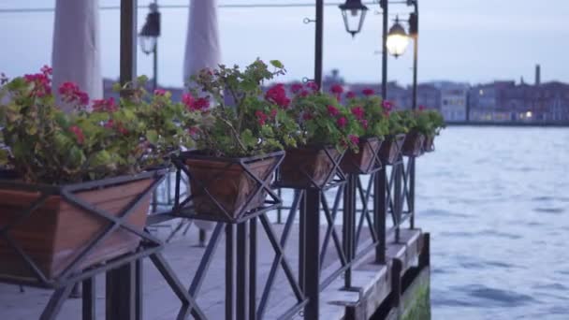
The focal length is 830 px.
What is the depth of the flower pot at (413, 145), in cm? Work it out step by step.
Opposite edges: (418, 131), (409, 156)
Real size ≈ 25.0 cm
Size in the image = √((418 - 409)² + (156 - 131)²) = 27 px
Distance = focal length × real size / size in the image = 830 × 25.0 / 27 = 768.5 cm
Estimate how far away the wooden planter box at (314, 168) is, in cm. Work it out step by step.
Opposite edges: (278, 168), (336, 168)
Real size ≈ 25.5 cm
Size in the image = 336 - 278 = 58 px
Distance = focal length × real size / size in the image = 830 × 25.5 / 58 = 364.9 cm
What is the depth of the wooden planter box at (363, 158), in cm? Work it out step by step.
Opposite edges: (343, 171), (381, 140)
Real size ≈ 28.3 cm
Size in the image = √((381 - 343)² + (171 - 140)²) = 49 px
Distance = focal length × real size / size in the image = 830 × 28.3 / 49 = 479.4 cm
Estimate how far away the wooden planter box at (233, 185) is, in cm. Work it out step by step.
Opposite edges: (182, 155), (284, 155)
Real size ≈ 31.4 cm
Size in the image = 284 - 182 = 102 px
Distance = focal length × real size / size in the image = 830 × 31.4 / 102 = 255.5 cm
